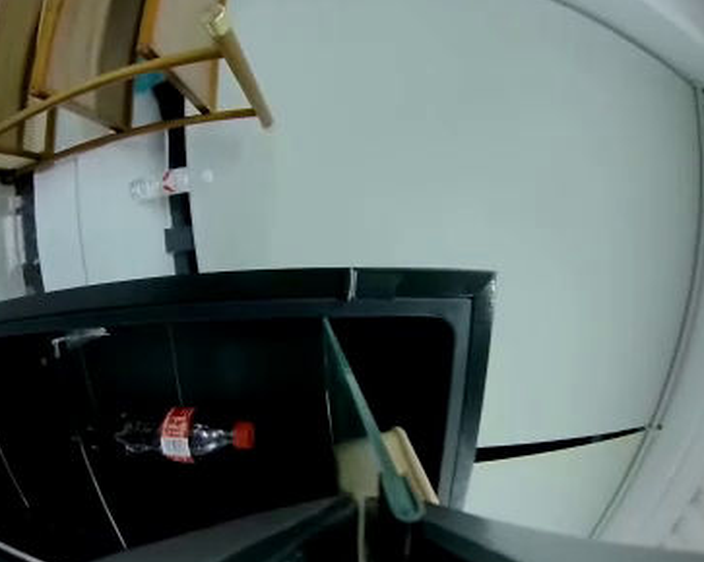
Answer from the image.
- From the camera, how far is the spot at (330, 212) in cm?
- ~85.4cm
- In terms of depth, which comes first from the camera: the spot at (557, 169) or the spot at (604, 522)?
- The spot at (557, 169)
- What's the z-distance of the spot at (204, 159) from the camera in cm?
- ~80.9cm
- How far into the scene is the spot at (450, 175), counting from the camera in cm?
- ~85.4cm
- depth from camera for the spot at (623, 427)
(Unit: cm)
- ~101.1cm
